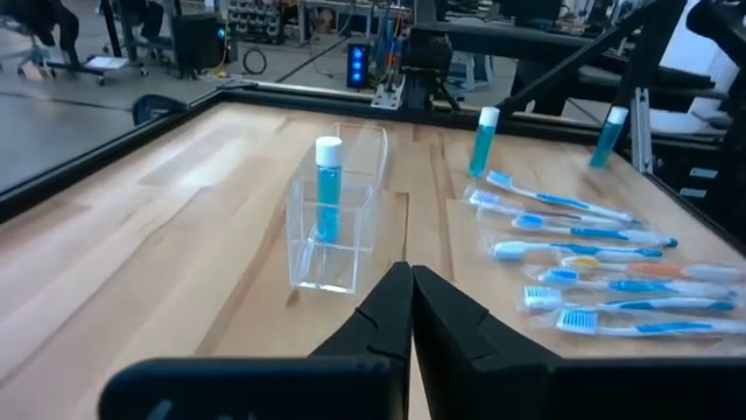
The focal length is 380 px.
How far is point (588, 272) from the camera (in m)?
0.368
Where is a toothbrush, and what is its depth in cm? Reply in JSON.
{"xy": [529, 222], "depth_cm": 44.7}
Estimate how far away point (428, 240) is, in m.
0.407
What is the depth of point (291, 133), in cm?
70.8
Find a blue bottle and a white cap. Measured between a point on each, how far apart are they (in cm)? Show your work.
Blue bottle: pixel (487, 120), depth ≈ 54.1 cm
White cap: pixel (328, 144), depth ≈ 34.5 cm
Offset across the image ≈ 21.6 cm
Depth offset = 54.1 − 34.5 = 19.6 cm
Distance = √(offset across the image² + depth offset²) = √(21.6² + 19.6²) = 29.2 cm
